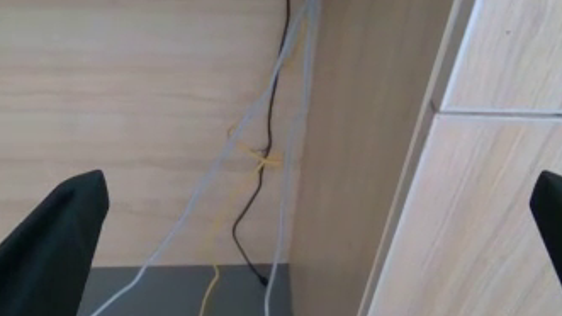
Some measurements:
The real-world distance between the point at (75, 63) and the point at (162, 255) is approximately 0.48 meters.
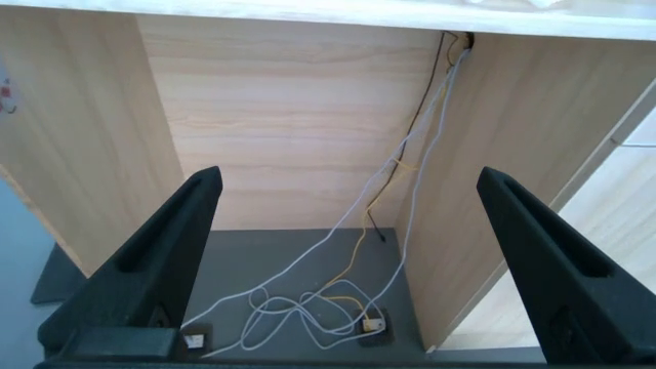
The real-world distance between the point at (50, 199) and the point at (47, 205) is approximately 0.01 meters.
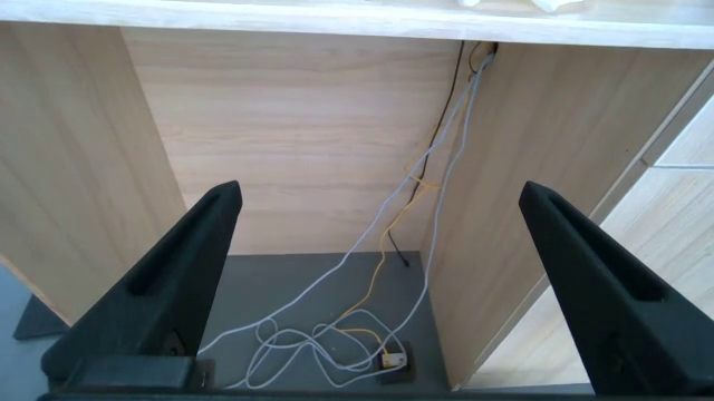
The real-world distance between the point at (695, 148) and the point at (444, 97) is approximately 0.54 meters.
